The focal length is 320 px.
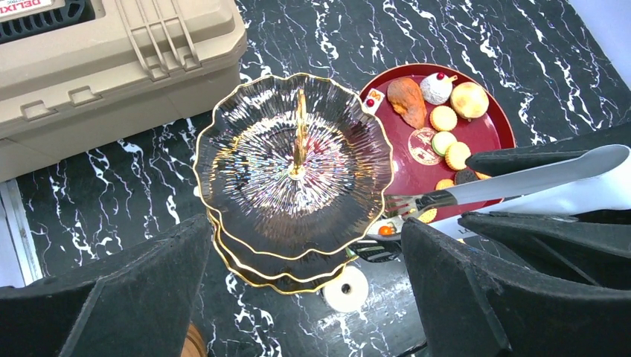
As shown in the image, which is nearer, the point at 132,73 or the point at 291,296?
the point at 132,73

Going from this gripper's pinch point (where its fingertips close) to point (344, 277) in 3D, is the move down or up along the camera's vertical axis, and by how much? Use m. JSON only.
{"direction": "down", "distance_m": 0.126}

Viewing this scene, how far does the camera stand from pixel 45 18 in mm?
334

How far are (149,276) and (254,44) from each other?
574 mm

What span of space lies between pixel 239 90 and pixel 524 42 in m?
0.65

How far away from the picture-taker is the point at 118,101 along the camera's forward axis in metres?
0.41

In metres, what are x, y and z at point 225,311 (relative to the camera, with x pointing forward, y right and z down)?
(0.484, -0.128, 0.196)

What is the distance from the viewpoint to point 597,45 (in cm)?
66.2

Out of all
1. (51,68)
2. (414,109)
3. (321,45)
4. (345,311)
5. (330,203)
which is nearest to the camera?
(330,203)

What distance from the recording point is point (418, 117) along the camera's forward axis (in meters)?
0.57

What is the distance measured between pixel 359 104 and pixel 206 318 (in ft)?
1.27

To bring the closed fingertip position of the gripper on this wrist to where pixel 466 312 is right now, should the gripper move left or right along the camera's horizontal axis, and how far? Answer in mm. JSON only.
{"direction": "right", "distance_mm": 46}

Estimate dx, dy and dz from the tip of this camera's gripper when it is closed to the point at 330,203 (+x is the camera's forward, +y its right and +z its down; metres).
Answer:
(0.133, 0.021, 0.001)

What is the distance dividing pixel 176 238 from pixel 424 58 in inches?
24.65

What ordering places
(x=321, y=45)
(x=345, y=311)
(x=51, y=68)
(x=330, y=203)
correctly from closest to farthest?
(x=330, y=203)
(x=51, y=68)
(x=345, y=311)
(x=321, y=45)

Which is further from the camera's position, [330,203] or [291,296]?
[291,296]

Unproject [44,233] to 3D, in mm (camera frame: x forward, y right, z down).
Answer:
(485, -405, 80)

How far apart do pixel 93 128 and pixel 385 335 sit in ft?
1.73

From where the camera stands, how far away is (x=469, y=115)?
1.857 feet

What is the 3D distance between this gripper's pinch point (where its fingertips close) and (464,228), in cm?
12.4

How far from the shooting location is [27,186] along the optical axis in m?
0.50

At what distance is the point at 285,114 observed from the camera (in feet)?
0.95

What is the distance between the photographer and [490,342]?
7.7 cm

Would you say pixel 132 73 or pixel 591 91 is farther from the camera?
pixel 591 91

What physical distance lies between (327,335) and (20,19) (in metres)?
0.54

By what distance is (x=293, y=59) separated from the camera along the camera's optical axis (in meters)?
0.59

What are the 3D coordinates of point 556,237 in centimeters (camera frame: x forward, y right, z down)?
(16.6, 12.9, 2.9)
